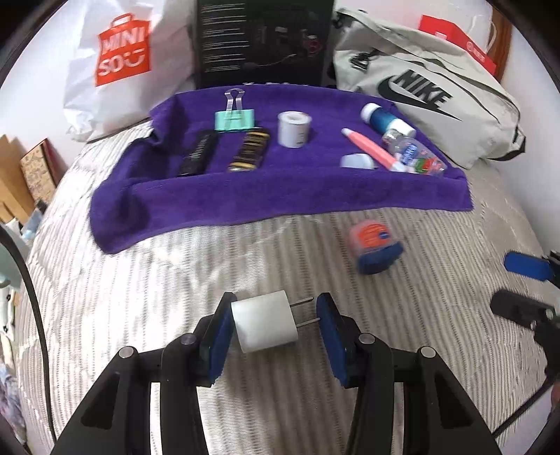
Camera-to-surface at <255, 90> range? I need it in cm. Use a full sentence. From where the picture was taken, the surface at <255, 90> is about 24.0 cm away.
Which one is closer up, the surface at <179, 344> or the surface at <409, 328>? Use a full sentence. Between the surface at <179, 344> and the surface at <409, 328>, the one closer to the camera is the surface at <179, 344>.
Where along the depth axis is the surface at <92, 246>, counting from the camera? I need it in cm. Use a full sentence. The depth of the surface at <92, 246> is 13.8 cm.
So which is further, the surface at <324, 364> or the surface at <325, 244>? Use a full sentence. Comparing how far the surface at <324, 364> and the surface at <325, 244> are from the camera, the farther is the surface at <325, 244>.
How far does the surface at <321, 269> lie from the point of view of this shot? I need it in cm. Use a full sentence. From the lens, the surface at <321, 269> is about 14.2 cm away.
